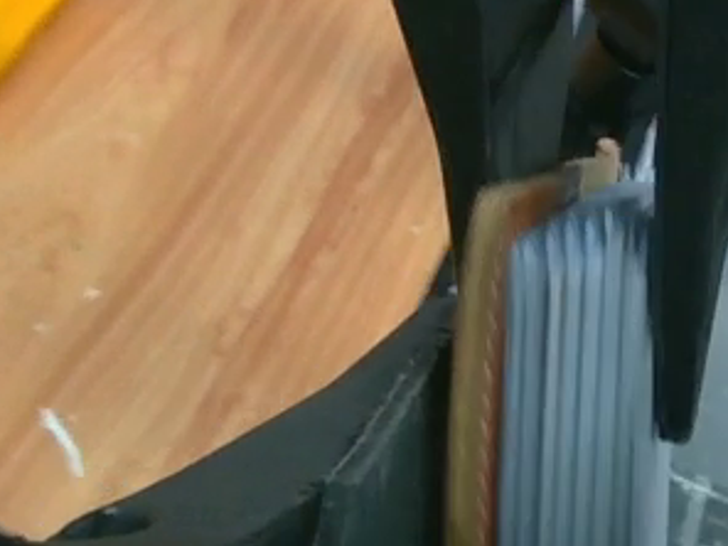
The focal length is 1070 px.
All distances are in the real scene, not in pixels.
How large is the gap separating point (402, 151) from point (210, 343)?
0.161 m

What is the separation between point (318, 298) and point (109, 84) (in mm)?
160

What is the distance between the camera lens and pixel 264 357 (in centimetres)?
53.2

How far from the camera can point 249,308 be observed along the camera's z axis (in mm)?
544

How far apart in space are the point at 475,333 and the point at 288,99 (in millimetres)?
514

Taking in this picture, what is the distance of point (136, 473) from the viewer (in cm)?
49.2

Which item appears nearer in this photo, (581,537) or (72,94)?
(581,537)

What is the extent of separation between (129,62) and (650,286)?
519mm

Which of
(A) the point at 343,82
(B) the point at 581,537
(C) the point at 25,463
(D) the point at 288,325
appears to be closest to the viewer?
(B) the point at 581,537

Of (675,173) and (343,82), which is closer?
(675,173)

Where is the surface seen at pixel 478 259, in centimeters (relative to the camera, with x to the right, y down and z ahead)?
(1.3, -0.2, 11.9)

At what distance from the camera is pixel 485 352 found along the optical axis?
0.378ft

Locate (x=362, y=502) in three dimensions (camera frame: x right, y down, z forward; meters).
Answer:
(0.000, 0.018, 0.086)

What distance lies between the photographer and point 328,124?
61.5 centimetres

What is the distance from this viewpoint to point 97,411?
1.646 ft

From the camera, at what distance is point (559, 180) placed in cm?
12.5

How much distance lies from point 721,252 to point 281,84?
1.699 ft

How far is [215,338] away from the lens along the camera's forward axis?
0.532 metres

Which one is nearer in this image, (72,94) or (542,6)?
(542,6)

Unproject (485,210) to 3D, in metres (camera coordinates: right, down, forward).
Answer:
(0.014, -0.007, 0.120)

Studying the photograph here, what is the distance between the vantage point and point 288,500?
79mm

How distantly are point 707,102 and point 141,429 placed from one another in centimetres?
42.2

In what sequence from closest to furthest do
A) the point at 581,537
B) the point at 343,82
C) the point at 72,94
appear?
1. the point at 581,537
2. the point at 72,94
3. the point at 343,82
